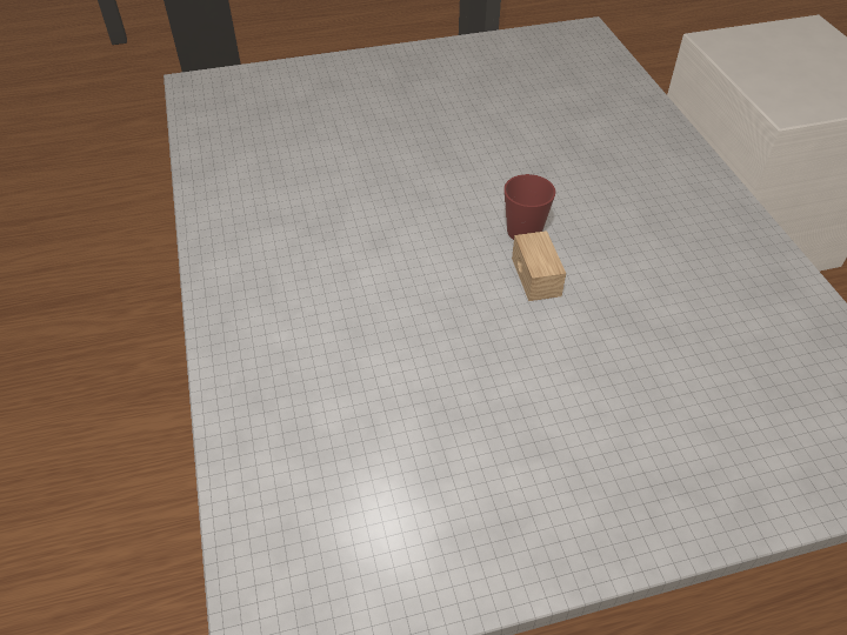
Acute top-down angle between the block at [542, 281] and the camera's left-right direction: 79°
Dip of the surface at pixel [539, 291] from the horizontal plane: 90°
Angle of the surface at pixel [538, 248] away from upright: 90°
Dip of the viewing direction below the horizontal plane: 48°
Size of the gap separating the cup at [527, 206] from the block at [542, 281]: 2.1 cm
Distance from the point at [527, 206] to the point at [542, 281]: 11.8 cm
